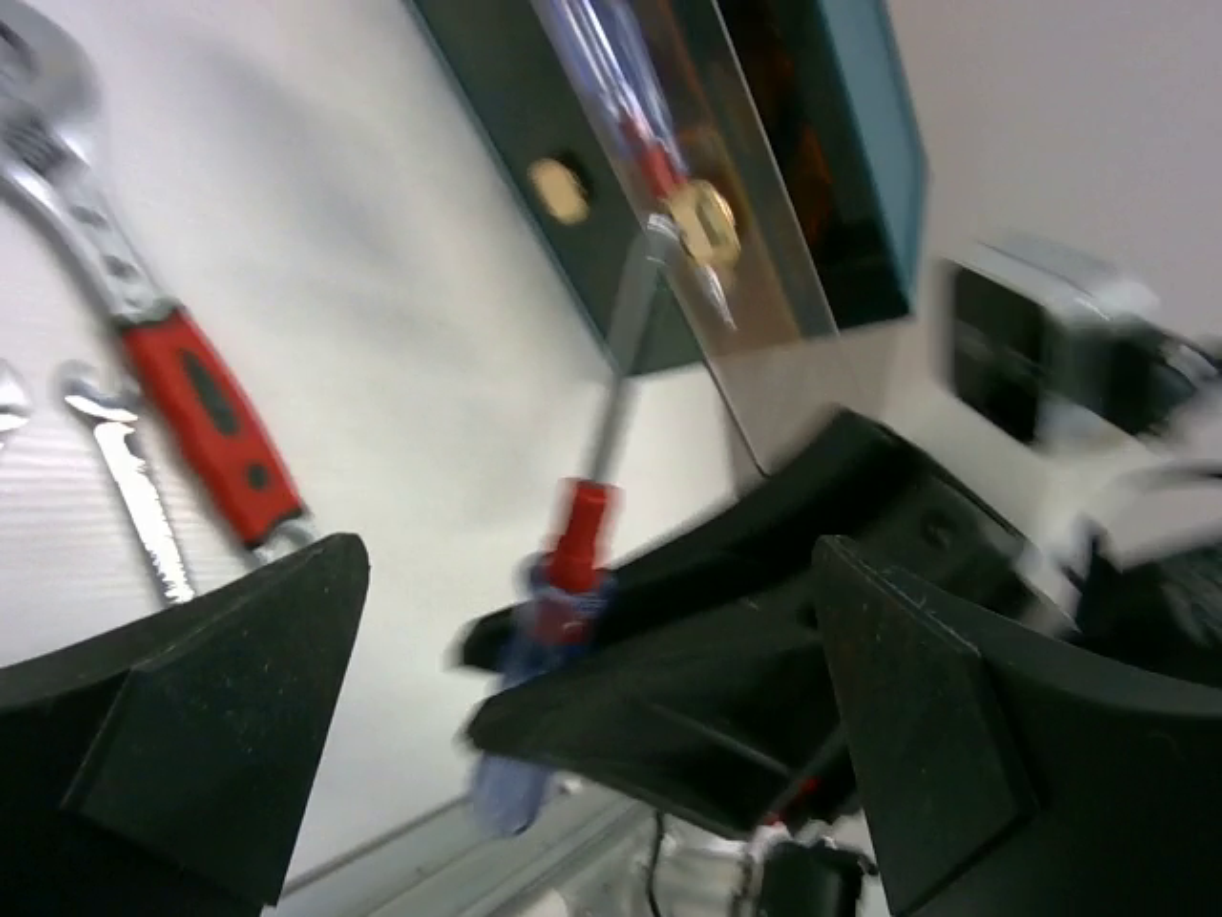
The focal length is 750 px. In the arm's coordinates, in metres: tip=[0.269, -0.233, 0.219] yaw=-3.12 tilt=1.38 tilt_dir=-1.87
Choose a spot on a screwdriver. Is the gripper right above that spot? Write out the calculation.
Screwdriver: pixel (569, 591)
Where the gripper would land: (75, 622)
Gap right in the image: about 0.017 m
Gap up in the image: about -0.004 m
Image right, in the arm's axes = (cos(yaw), sin(yaw)) = (cos(-3.12), sin(-3.12)) = (-1.000, -0.022)
Image up, in the arm's axes = (-sin(yaw), cos(yaw)) = (0.022, -1.000)
Move = gap right * image right + gap up * image up = 0.017 * (-1.000, -0.022) + (-0.004) * (0.022, -1.000) = (-0.017, 0.004) m
Goal = tip + move = (0.269, -0.233) + (-0.017, 0.004) = (0.252, -0.229) m
Length of the move = sqrt((-0.017)^2 + 0.004^2) = 0.017 m
Lined up (within 0.02 m)? 0.017 < 0.02, so yes
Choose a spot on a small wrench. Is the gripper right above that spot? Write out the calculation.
Small wrench: pixel (107, 411)
Where the gripper would land: (75, 622)
Gap right in the image: about -0.006 m, after correcting for the viewing angle (in raw pixels, the point is right of the landing spot)
Gap up in the image: about 0.079 m
Image right, in the arm's axes = (cos(yaw), sin(yaw)) = (cos(-3.12), sin(-3.12)) = (-1.000, -0.022)
Image up, in the arm's axes = (-sin(yaw), cos(yaw)) = (0.022, -1.000)
Move = gap right * image right + gap up * image up = -0.006 * (-1.000, -0.022) + 0.079 * (0.022, -1.000) = (0.008, -0.079) m
Goal = tip + move = (0.269, -0.233) + (0.008, -0.079) = (0.277, -0.312) m
Length of the move = sqrt(0.008^2 + (-0.079)^2) = 0.079 m
Lined up (within 0.02 m)? 0.079 >= 0.02, so no
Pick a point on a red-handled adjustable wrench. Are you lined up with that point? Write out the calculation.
Red-handled adjustable wrench: pixel (48, 86)
Where the gripper would land: (75, 622)
Gap right in the image: about -0.054 m
Gap up in the image: about 0.188 m
Image right, in the arm's axes = (cos(yaw), sin(yaw)) = (cos(-3.12), sin(-3.12)) = (-1.000, -0.022)
Image up, in the arm's axes = (-sin(yaw), cos(yaw)) = (0.022, -1.000)
Move = gap right * image right + gap up * image up = -0.054 * (-1.000, -0.022) + 0.188 * (0.022, -1.000) = (0.058, -0.187) m
Goal = tip + move = (0.269, -0.233) + (0.058, -0.187) = (0.327, -0.420) m
Length of the move = sqrt(0.058^2 + (-0.187)^2) = 0.196 m
Lined up (within 0.02 m)? 0.196 >= 0.02, so no
